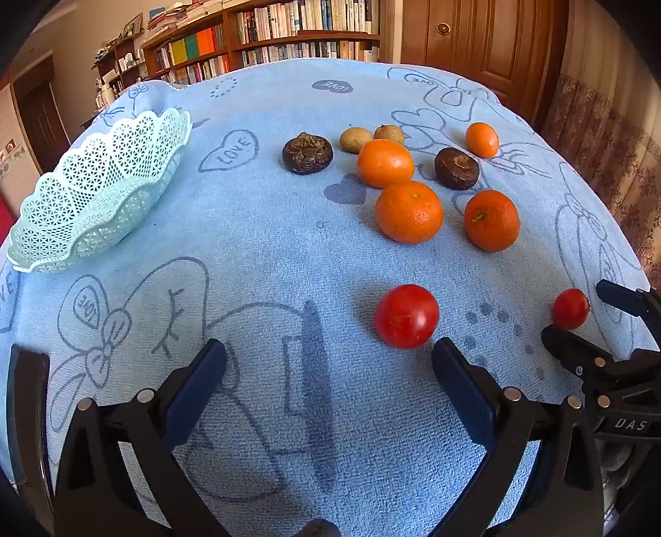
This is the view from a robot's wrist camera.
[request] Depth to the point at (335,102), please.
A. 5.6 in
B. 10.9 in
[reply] B
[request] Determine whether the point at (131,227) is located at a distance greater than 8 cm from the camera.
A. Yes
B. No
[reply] A
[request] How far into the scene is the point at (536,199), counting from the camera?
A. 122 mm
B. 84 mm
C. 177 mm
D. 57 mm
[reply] C
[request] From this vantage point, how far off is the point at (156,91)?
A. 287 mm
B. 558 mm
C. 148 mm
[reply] A
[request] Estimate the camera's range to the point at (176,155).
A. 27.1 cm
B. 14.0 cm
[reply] B
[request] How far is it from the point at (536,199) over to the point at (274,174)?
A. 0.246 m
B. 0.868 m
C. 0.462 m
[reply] A
